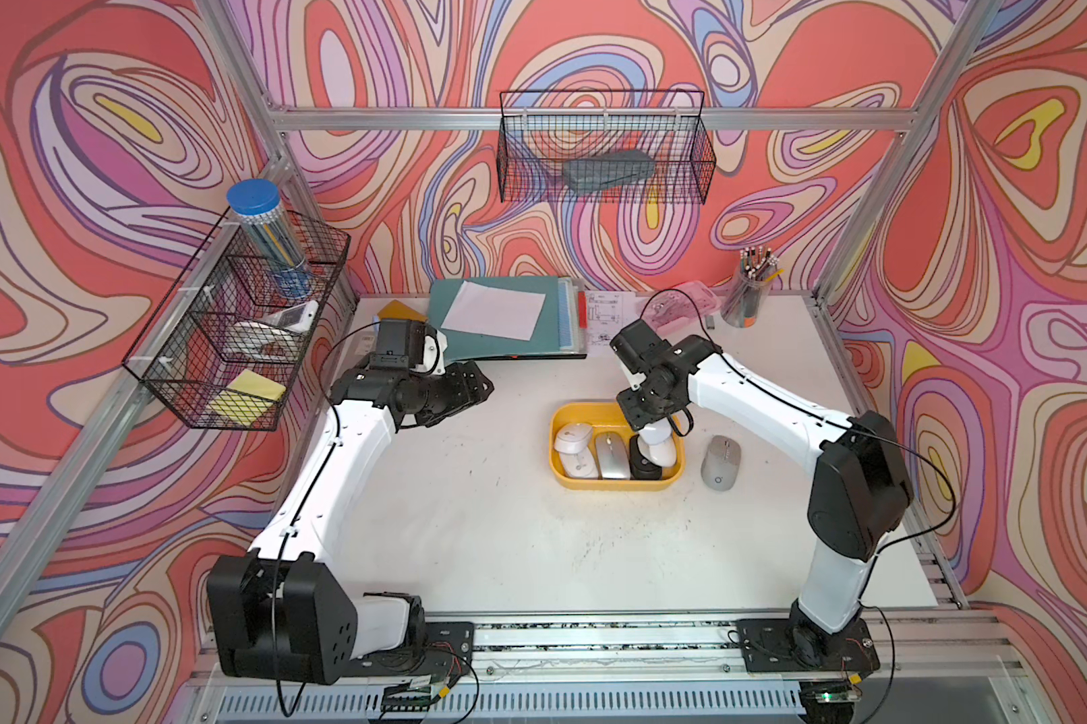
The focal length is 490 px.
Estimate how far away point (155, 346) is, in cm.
64.9
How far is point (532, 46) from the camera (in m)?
0.845
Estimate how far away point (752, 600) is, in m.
0.806
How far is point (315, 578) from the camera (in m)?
0.397
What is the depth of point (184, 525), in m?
0.730
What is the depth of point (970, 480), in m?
0.821
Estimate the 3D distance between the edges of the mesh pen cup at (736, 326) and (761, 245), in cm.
19.3
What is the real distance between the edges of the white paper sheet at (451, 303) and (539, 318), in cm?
21.0
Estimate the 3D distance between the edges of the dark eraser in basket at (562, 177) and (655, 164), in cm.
17.0
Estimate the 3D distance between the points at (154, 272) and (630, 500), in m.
0.811
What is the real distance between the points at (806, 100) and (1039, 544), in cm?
79.7
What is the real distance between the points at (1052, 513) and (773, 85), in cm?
79.3
